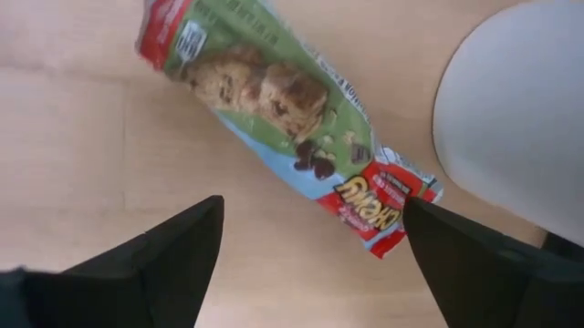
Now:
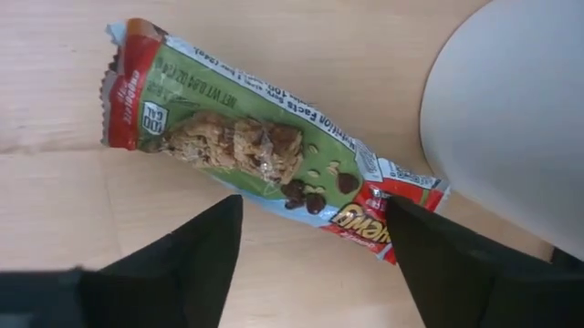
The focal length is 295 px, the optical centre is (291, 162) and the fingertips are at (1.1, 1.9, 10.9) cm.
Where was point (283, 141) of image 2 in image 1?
[309, 96]
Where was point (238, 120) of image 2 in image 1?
[273, 63]
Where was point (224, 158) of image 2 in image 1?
[247, 101]
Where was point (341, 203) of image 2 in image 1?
[349, 174]
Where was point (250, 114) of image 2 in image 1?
[285, 60]
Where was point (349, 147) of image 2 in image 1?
[367, 121]
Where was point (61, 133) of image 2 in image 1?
[88, 58]
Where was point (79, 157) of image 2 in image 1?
[101, 87]
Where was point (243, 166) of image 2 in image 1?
[265, 113]
